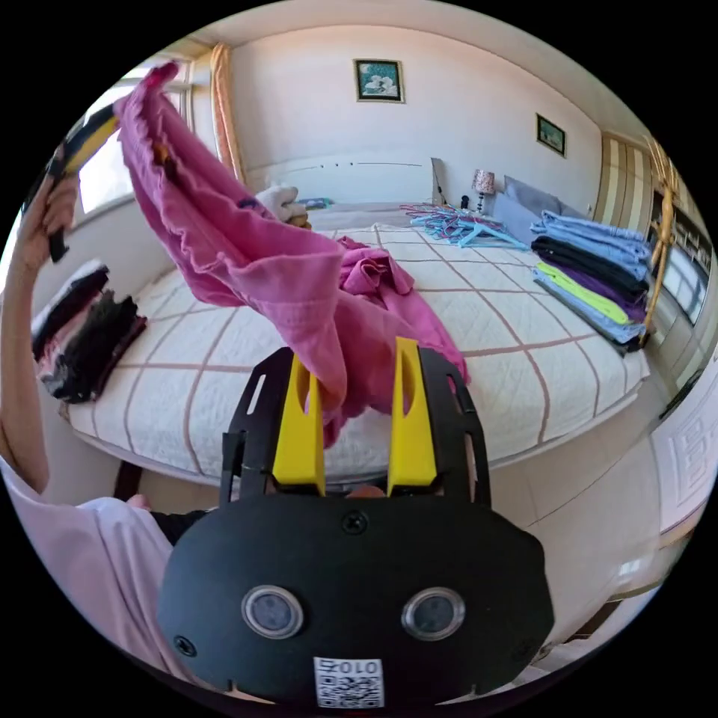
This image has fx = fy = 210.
### Which is farther from the spot the photo was taken from, the spot at pixel <425, 432> or the spot at pixel <183, 363>?
spot at pixel <183, 363>

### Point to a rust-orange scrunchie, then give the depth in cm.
not found

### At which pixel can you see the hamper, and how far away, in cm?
not in the image

### Could you estimate how far the bed at pixel <486, 314> is from the camera (cm)?
35.0

